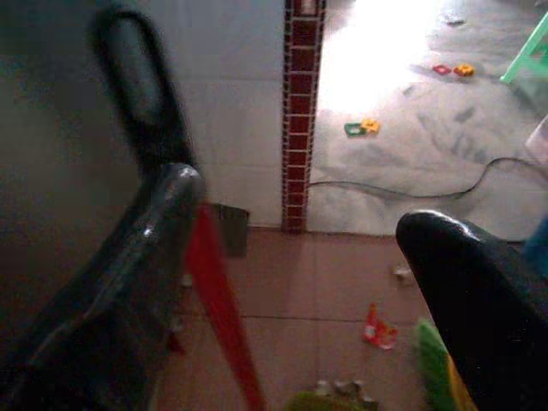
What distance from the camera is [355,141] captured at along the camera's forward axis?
53.29 inches

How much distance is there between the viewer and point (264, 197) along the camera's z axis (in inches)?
38.61

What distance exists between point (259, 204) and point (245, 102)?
1.062ft

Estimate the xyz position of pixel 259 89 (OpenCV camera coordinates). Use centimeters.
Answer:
(-3.6, -24.8, 74.6)

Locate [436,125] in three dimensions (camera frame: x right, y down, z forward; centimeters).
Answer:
(65.9, -32.7, 142.6)

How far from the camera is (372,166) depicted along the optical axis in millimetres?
1261

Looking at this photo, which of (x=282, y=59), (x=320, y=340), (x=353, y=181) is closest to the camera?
(x=282, y=59)

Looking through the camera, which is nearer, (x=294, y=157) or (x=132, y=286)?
(x=132, y=286)

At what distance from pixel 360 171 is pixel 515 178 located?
54.4cm

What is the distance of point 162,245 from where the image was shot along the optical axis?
0.241 ft

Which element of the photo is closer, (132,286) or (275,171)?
(132,286)

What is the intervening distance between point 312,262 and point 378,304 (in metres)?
0.210

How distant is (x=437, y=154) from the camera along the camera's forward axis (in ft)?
4.281

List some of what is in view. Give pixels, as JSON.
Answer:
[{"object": "red handle", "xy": [219, 300]}]

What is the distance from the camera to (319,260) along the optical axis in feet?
3.298

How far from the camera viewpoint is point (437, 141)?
4.457ft

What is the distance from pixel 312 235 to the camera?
1064 mm

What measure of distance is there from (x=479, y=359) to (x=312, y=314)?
874 millimetres
